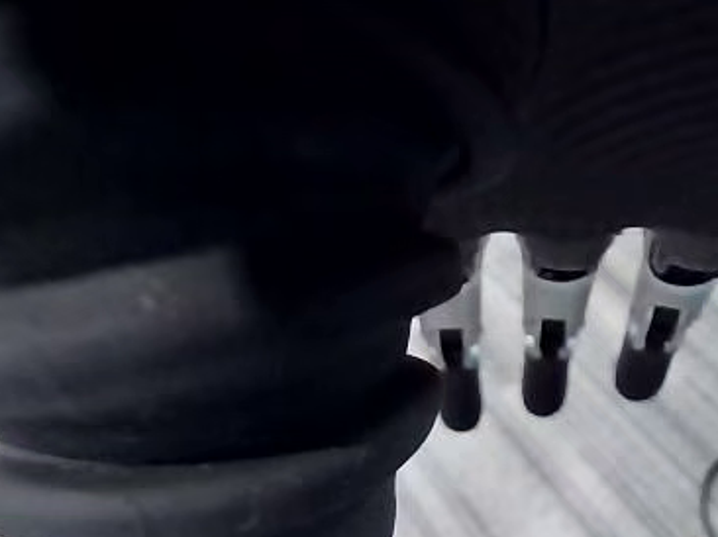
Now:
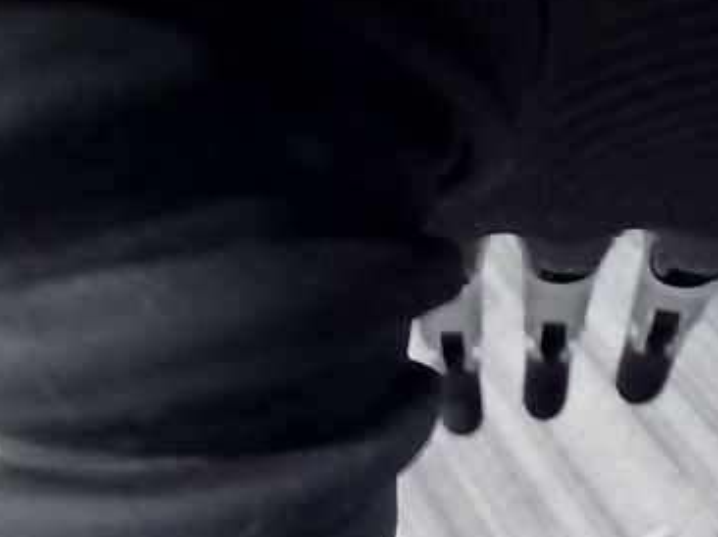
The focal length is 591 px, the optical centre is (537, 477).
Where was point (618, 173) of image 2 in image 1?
on the gripper
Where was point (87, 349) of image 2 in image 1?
on the gripper
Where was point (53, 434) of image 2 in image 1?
on the gripper
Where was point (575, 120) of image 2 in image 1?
on the gripper
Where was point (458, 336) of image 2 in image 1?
on the gripper
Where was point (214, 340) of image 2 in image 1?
on the gripper
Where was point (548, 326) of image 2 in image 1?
on the gripper
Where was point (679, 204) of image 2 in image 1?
on the gripper
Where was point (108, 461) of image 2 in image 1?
on the gripper
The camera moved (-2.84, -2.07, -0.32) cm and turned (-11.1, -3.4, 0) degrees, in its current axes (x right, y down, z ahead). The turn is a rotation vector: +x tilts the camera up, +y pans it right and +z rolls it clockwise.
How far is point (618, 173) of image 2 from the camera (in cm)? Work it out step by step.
In image 1: it moves with the camera, so can't triangulate
Depth by eye ≈ 8.0 cm
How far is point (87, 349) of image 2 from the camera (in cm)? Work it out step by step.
In image 1: it moves with the camera, so can't triangulate
Depth by eye ≈ 4.3 cm
